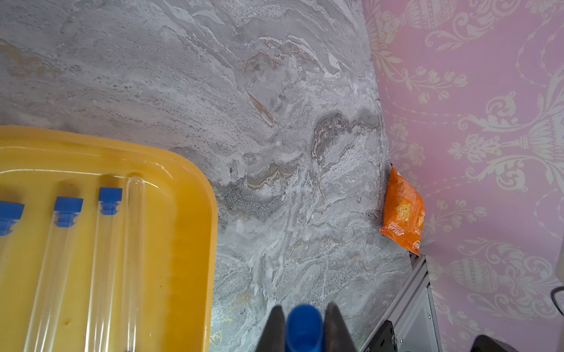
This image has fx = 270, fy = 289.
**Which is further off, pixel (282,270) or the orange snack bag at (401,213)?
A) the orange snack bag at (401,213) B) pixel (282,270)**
A)

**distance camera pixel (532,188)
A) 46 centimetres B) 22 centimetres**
A)

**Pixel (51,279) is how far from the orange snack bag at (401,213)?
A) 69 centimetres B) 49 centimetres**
B)

